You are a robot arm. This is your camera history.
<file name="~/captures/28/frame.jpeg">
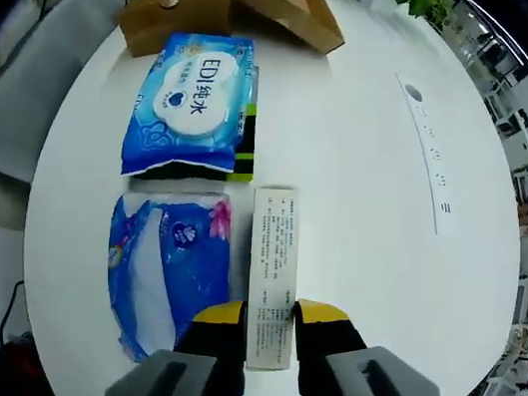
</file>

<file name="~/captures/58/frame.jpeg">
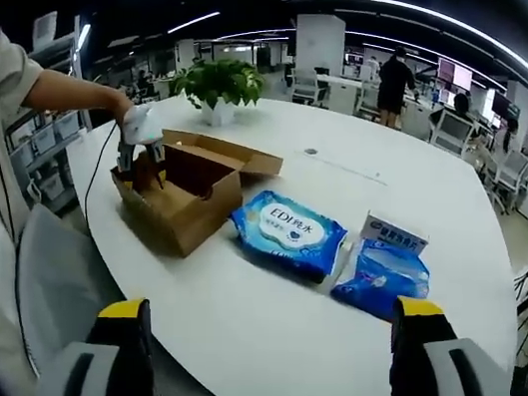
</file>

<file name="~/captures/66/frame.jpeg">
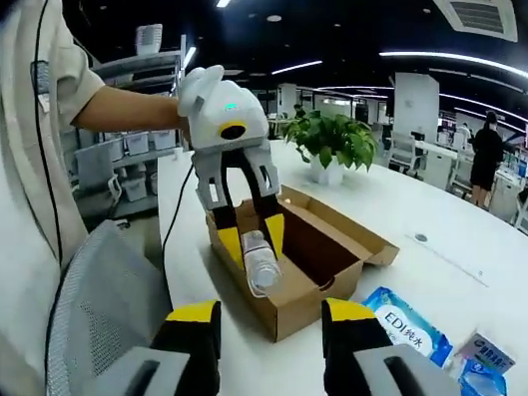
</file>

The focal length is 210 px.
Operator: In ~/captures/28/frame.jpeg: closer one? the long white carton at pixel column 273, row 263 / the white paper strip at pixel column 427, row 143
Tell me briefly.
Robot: Closer: the long white carton
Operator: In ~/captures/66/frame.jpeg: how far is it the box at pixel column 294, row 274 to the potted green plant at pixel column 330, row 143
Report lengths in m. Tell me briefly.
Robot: Best guess: 0.514 m.
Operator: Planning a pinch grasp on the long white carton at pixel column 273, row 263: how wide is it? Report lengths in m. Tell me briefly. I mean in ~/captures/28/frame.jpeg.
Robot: It's about 0.026 m across.
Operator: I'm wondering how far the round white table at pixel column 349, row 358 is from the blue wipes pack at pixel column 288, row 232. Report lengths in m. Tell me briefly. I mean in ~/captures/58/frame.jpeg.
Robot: 0.209 m
